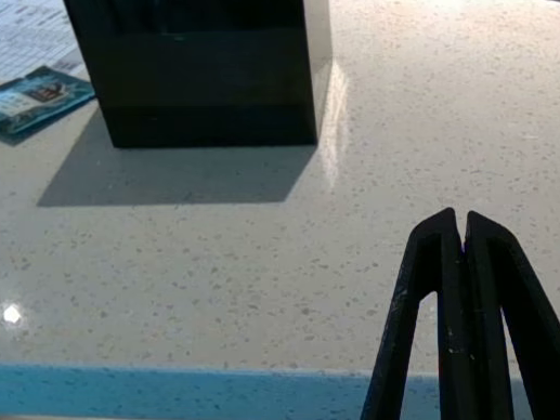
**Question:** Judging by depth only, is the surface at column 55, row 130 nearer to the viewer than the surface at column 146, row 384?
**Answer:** No.

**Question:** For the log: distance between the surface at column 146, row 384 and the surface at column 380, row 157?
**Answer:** 0.20 metres.

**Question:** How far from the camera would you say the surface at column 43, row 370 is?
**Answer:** 0.35 metres.

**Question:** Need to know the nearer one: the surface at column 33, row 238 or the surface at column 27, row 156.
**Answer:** The surface at column 33, row 238.

